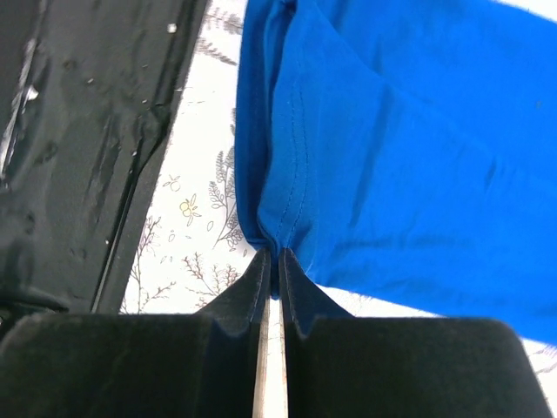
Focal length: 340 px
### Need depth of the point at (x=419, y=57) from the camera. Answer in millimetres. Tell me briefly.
About 202 millimetres from the camera.

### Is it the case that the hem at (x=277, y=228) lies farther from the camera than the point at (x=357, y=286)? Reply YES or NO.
NO

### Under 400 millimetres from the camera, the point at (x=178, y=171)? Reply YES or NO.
YES

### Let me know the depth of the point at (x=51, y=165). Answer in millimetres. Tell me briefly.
185 millimetres from the camera.

